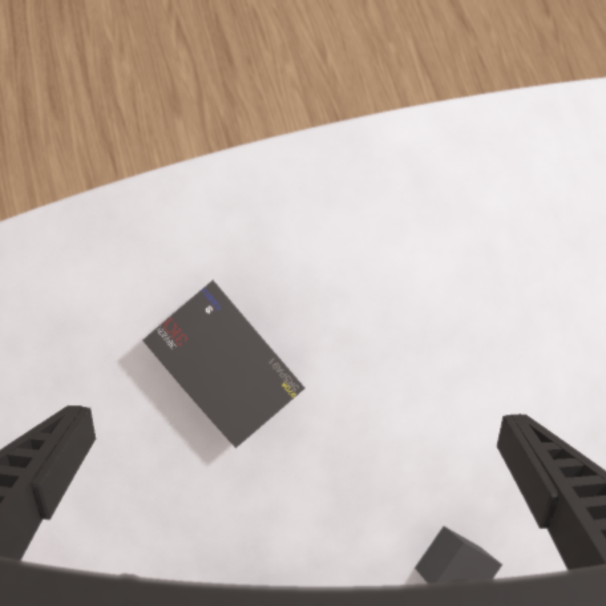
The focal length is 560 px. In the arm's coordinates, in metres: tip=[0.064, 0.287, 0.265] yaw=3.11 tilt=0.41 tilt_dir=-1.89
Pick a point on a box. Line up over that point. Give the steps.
Box: at (223, 364)
Where the gripper would land: (256, 375)
Error right in the picture ≈ -0.018 m
Error up in the picture ≈ 0.005 m
Picture right, in the arm's axes = (cos(yaw), sin(yaw)) = (cos(3.11), sin(3.11)) = (-1.000, 0.032)
Picture up, in the arm's axes = (-sin(yaw), cos(yaw)) = (-0.032, -1.000)
Move = error right · picture right + error up · picture up = -0.018 · (-1.000, 0.032) + 0.005 · (-0.032, -1.000) = (0.018, -0.006) m
New position = tip + move = (0.064, 0.287) + (0.018, -0.006) = (0.082, 0.281) m
Distance to move = √(0.018² + (-0.006)²) = 0.019 m
Lined up before the move (within 0.02 m)? 0.019 < 0.02, so yes
